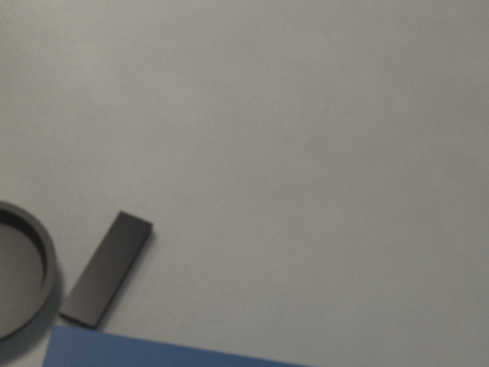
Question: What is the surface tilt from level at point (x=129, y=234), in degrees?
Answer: 0 degrees.

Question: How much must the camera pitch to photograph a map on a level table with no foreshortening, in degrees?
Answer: 38 degrees.

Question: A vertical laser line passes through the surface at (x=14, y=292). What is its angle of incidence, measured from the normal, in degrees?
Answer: 0 degrees.

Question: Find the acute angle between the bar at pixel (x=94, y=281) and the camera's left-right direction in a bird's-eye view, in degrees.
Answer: 69 degrees.

